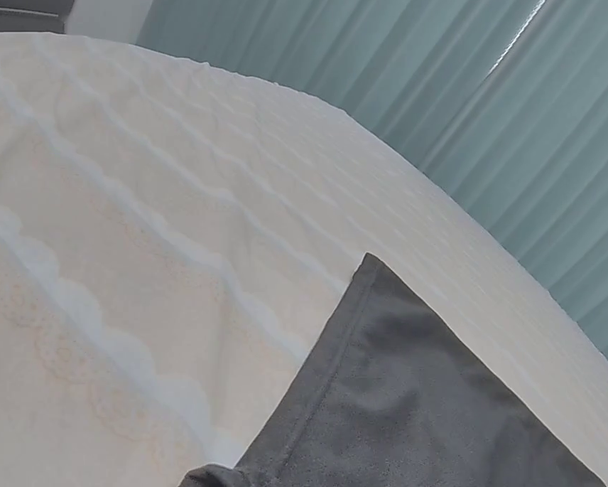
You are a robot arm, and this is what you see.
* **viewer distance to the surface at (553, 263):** 146 centimetres.
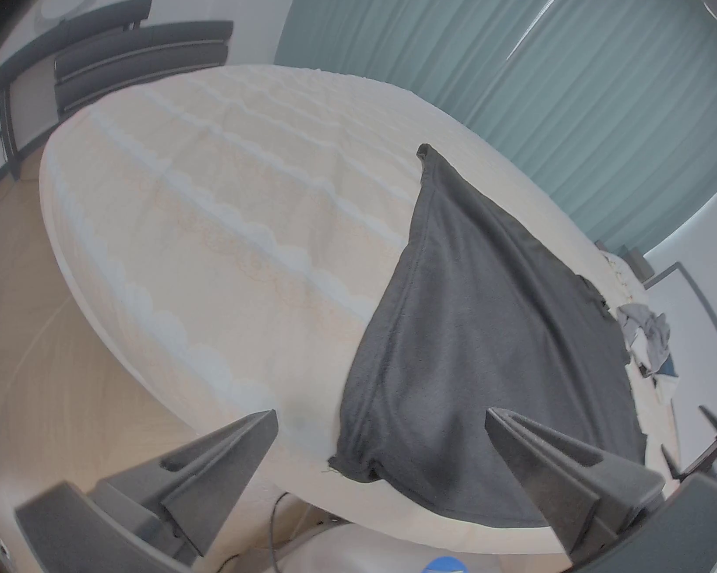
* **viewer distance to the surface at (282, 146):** 21 centimetres.
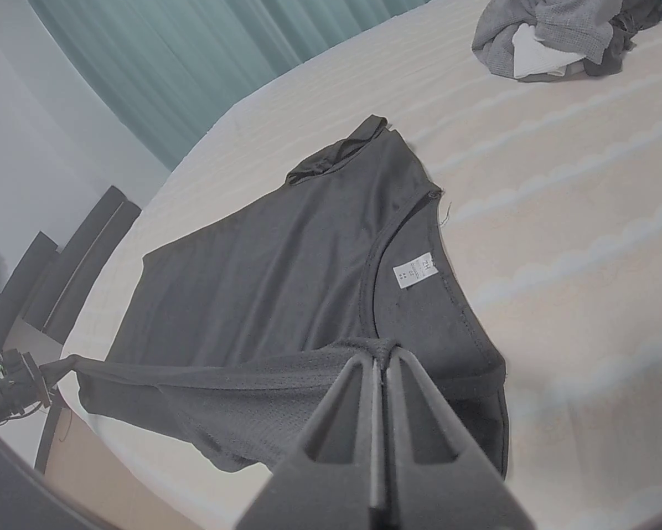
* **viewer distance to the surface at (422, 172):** 27 centimetres.
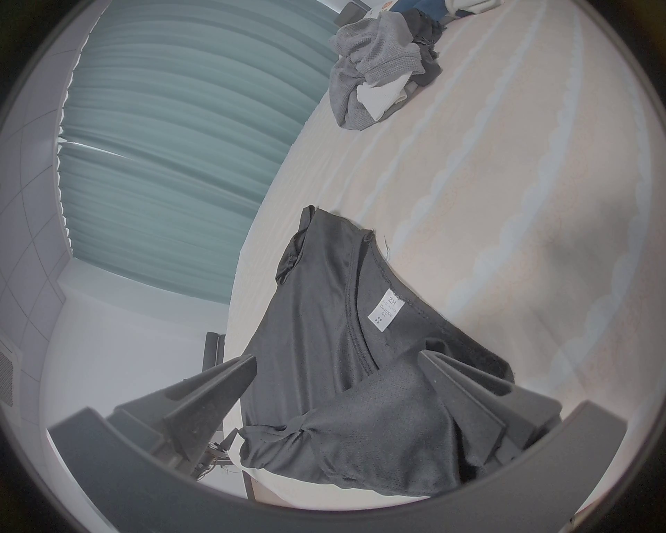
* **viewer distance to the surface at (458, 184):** 12 centimetres.
